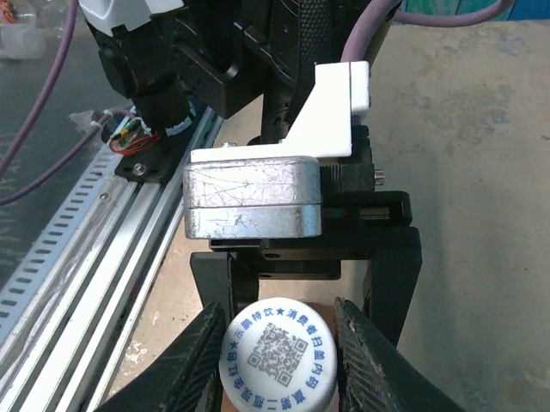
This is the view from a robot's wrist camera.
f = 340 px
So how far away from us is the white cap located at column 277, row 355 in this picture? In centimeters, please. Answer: ~8 cm
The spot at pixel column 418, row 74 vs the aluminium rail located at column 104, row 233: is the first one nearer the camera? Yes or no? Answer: No
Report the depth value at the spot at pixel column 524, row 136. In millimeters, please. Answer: ~354 mm
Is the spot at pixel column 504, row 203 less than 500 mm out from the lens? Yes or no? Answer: Yes
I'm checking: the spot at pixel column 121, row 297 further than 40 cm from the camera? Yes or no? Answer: No
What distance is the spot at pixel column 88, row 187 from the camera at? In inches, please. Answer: ~16 in
